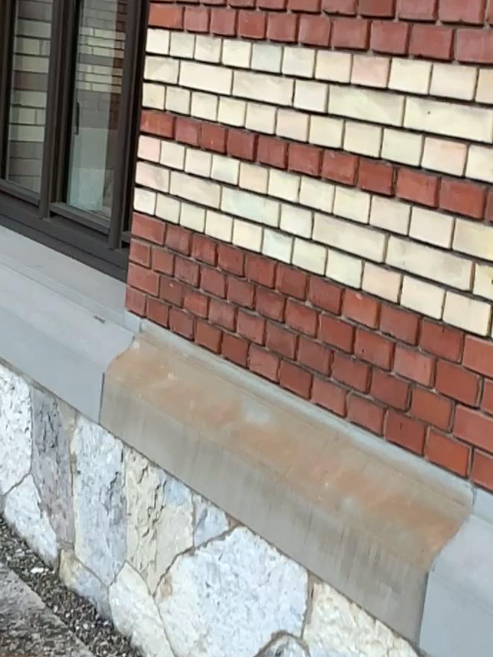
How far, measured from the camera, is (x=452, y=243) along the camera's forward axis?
2.26 m

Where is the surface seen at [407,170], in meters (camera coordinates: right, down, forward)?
(0.32, -0.32, 2.35)

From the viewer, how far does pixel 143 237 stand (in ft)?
10.8

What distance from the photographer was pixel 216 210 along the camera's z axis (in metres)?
2.96

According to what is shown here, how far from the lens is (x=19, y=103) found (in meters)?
4.87

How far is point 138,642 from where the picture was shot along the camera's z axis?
317cm

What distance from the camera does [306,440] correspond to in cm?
261

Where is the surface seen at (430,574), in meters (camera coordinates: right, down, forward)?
(0.34, 0.46, 2.23)

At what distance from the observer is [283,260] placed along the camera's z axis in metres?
2.73

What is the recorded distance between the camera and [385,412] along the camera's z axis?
2.46m

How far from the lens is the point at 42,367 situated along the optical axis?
372 cm

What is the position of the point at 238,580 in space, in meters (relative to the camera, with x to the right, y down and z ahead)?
(-0.02, 0.59, 2.81)
